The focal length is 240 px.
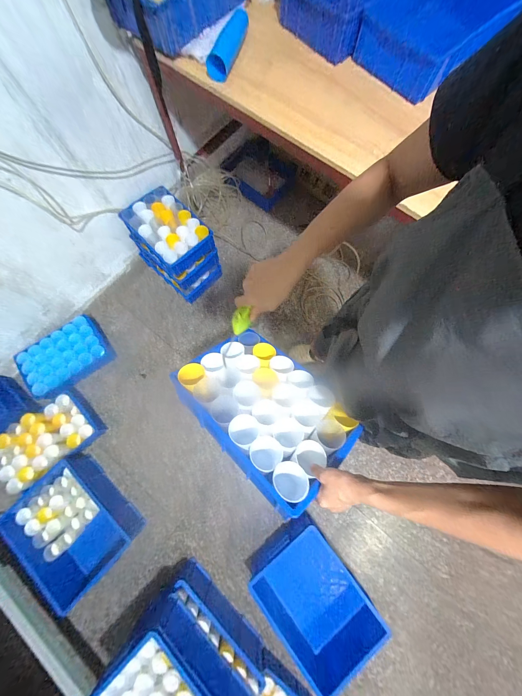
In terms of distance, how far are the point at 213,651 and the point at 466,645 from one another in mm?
1078

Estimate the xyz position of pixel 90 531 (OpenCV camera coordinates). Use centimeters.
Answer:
(-78.1, 84.1, 110.3)

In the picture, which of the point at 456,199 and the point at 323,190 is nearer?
the point at 456,199

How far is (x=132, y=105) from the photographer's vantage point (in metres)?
0.955

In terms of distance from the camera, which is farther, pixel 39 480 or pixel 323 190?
pixel 323 190

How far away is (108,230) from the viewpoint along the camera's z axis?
121.4 cm

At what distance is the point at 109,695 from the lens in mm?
813

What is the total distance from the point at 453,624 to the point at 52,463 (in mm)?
1907

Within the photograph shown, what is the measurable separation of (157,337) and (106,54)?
107.6 cm

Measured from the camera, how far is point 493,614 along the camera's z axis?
1049 millimetres

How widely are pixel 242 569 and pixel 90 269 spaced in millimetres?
1662

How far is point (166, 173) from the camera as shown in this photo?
1.198 metres

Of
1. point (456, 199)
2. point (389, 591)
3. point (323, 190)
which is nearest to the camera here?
point (456, 199)

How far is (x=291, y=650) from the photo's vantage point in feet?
3.079

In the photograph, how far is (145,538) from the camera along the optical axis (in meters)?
1.143

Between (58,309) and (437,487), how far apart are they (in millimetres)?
1693

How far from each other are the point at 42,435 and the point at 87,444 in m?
0.186

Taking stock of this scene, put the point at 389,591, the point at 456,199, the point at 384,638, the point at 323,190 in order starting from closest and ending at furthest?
the point at 456,199, the point at 384,638, the point at 389,591, the point at 323,190

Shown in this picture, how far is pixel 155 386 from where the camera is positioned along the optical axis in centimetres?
128.5

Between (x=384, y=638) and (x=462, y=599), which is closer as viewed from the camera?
(x=384, y=638)

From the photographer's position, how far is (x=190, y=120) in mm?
1064

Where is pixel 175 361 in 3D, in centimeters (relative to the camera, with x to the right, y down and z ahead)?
(-46.2, 7.3, 130.1)

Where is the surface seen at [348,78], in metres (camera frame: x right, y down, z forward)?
(0.273, -0.843, 0.754)
